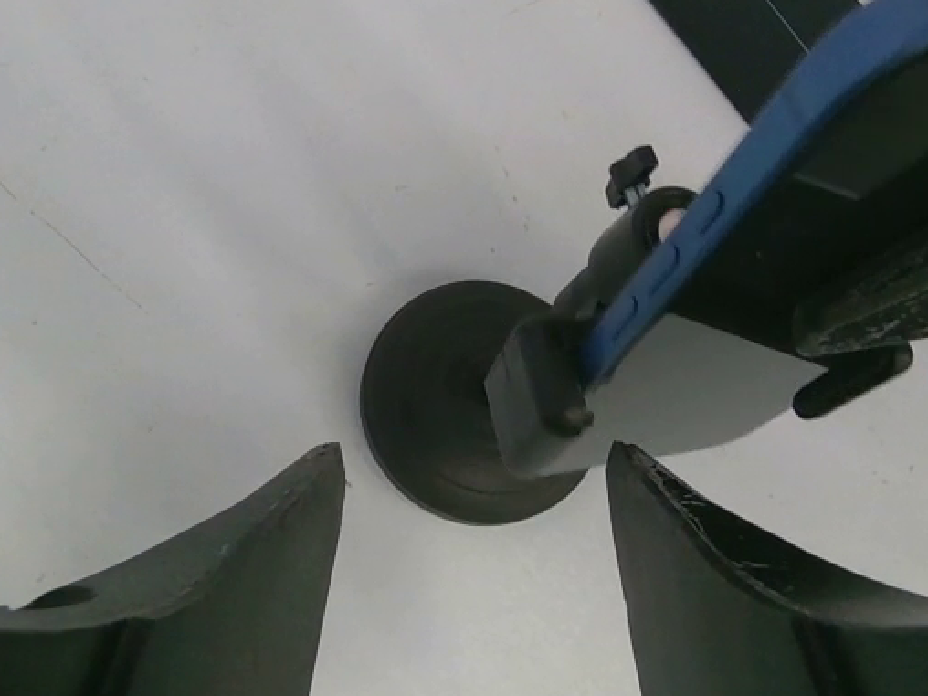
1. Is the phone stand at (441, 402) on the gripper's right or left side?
left
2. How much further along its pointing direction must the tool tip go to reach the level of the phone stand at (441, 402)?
about 102 millimetres
